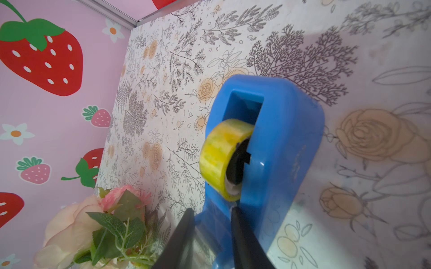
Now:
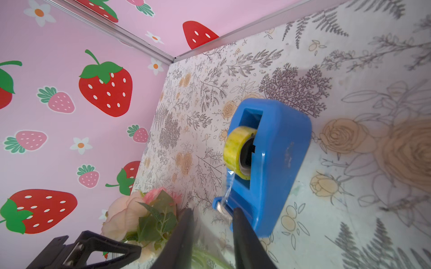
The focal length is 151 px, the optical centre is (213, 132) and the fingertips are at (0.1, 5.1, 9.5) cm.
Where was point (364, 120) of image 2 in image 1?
[411, 113]
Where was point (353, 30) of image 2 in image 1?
out of view
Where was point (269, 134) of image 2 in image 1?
[272, 136]
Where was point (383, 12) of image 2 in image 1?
out of view
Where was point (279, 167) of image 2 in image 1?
[283, 181]
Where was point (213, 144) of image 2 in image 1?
[187, 134]
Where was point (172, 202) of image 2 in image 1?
[140, 203]
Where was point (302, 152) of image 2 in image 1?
[310, 155]
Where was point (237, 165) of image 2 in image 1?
[222, 183]
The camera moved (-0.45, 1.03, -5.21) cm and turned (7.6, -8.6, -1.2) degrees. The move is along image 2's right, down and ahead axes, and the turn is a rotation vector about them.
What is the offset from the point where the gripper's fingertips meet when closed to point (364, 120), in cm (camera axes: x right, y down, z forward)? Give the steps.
Match in image 1: (411, 113)
Lens distortion: small
Corrected for the turn = (411, 113) rotated by (-7.6, 8.6, 1.2) degrees = (487, 136)
Shift in x = 487 - 364 = 123 px
Pixels from centre = 487 - 213 = 274 px
Depth = (focal length * move right - pixels from centre * move ahead) / shift = (151 * (-0.45) - 274 * (-5.21)) / 123 = (-67.95 - (-1427.54)) / 123 = 1359.59 / 123 = 11.1 cm
Right of the camera = (x - centre x) * depth / focal length = (364 - 213) * 11.1 / 151 = 11.1 cm
Down from the camera = (y - centre y) * depth / focal length = (120 - 132) * 11.1 / 151 = -0.9 cm
Offset = (right, down, depth) - fingertips = (11.1, -0.9, 11.1) - (0.1, 5.1, 9.5) = (11.0, -6.0, 1.6) cm
If I closed now, would that point be between the fingertips? no
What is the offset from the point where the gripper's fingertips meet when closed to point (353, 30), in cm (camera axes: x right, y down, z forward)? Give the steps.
Match in image 1: out of view, so can't triangulate
Depth by eye: about 13.0 cm
Right of the camera: about 12.2 cm
Down from the camera: about -8.2 cm
Offset = (right, down, depth) - fingertips = (12.2, -8.2, 13.0) - (0.1, 5.1, 9.5) = (12.1, -13.3, 3.5) cm
If I closed now, would that point be between the fingertips? no
